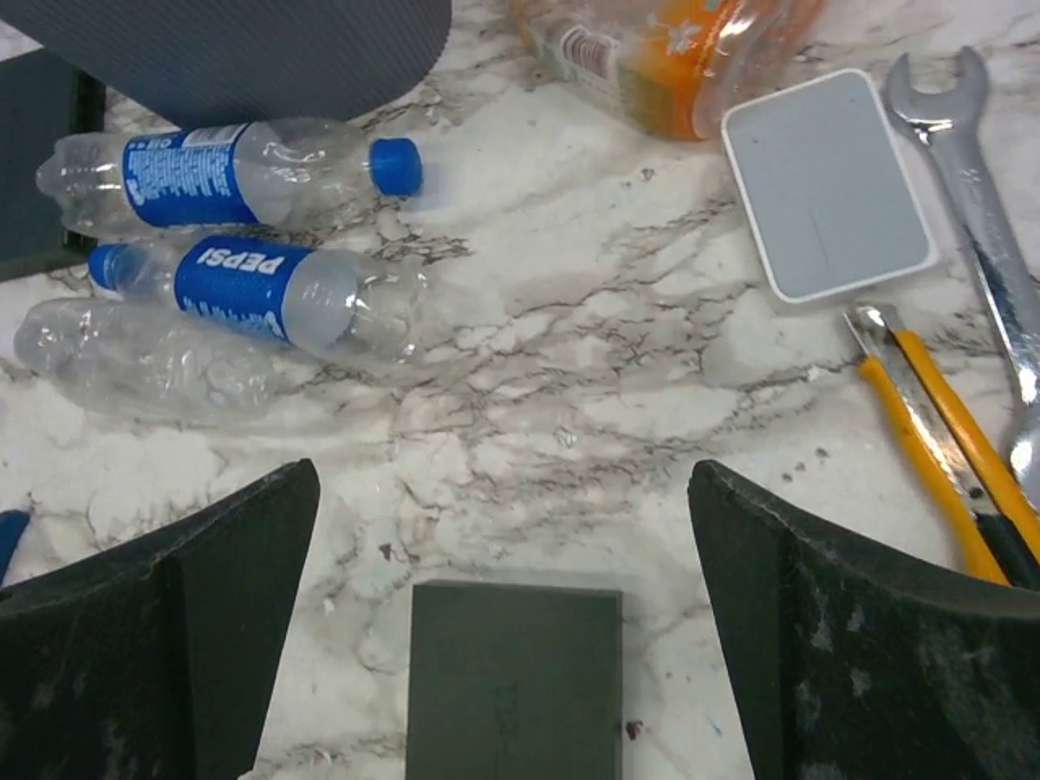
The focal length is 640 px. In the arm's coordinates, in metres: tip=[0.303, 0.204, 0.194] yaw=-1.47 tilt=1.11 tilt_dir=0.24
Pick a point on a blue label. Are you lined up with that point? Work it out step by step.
Blue label: at (179, 174)
Spot straight below the gripper: (615, 509)
Gap right in the image ≈ -0.224 m
Gap up in the image ≈ 0.187 m
Image right, in the arm's axes = (cos(yaw), sin(yaw)) = (cos(-1.47), sin(-1.47)) = (0.101, -0.995)
Image up, in the arm's axes = (-sin(yaw), cos(yaw)) = (0.995, 0.101)
Move = gap right · image right + gap up · image up = -0.224 · (0.101, -0.995) + 0.187 · (0.995, 0.101) = (0.163, 0.242) m
New position = tip + move = (0.303, 0.204) + (0.163, 0.242) = (0.466, 0.446) m
Distance to move = √(0.163² + 0.242²) = 0.292 m
Lined up (within 0.02 m)? 0.292 ≥ 0.02, so no
